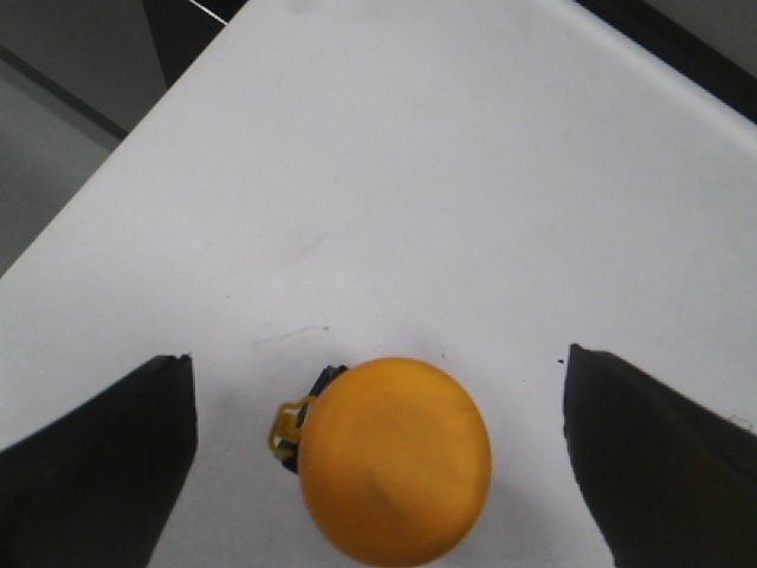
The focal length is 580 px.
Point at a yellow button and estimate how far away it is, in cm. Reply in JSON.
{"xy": [395, 466], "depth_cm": 11.3}
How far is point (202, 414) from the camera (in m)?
0.18
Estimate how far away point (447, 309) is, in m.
0.20
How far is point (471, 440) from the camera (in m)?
0.12
